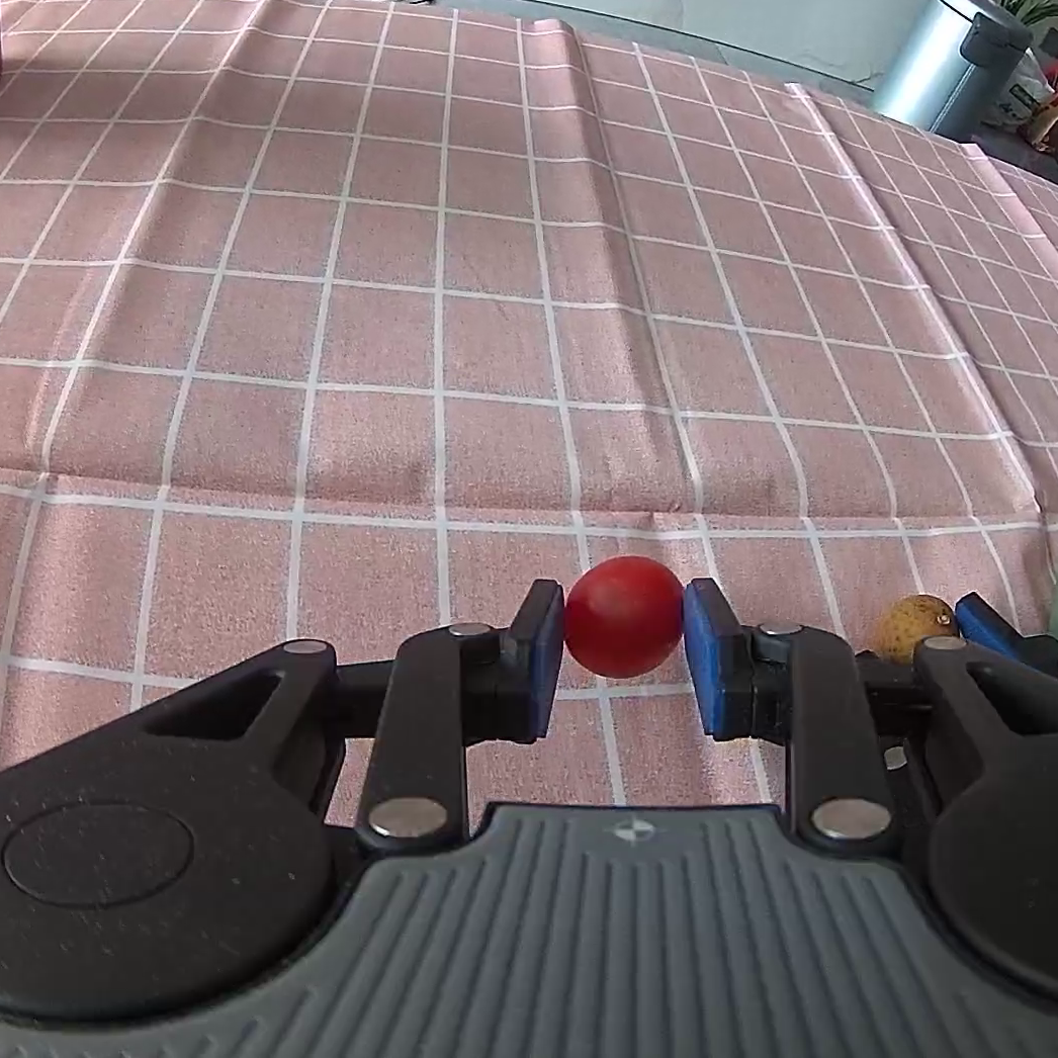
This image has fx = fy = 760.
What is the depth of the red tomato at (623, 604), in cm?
16.1
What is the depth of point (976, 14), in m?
1.244
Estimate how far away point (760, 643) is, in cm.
10.8
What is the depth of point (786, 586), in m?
0.218
